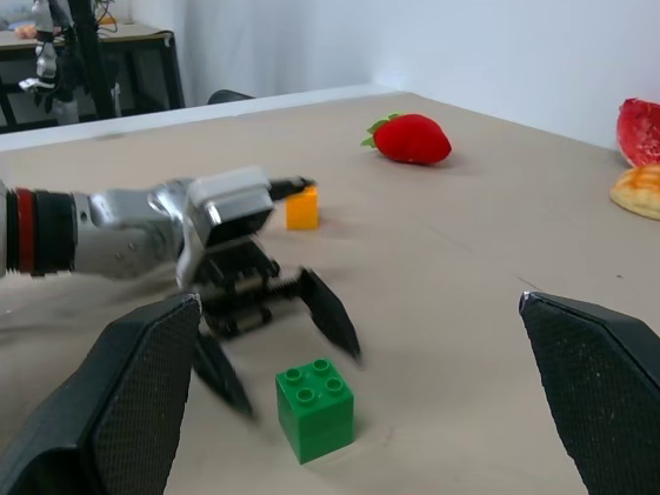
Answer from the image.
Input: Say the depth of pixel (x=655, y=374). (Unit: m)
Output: Its depth is about 0.065 metres.
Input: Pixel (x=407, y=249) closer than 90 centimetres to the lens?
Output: yes
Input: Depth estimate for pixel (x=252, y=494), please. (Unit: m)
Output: Roughly 0.217 metres from the viewpoint.
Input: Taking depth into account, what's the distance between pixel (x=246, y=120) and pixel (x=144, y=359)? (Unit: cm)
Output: Approximately 77.0 centimetres.
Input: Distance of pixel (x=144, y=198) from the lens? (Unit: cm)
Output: Close to 31.0 centimetres.
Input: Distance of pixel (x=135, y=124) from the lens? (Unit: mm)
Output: It's 775 millimetres away.
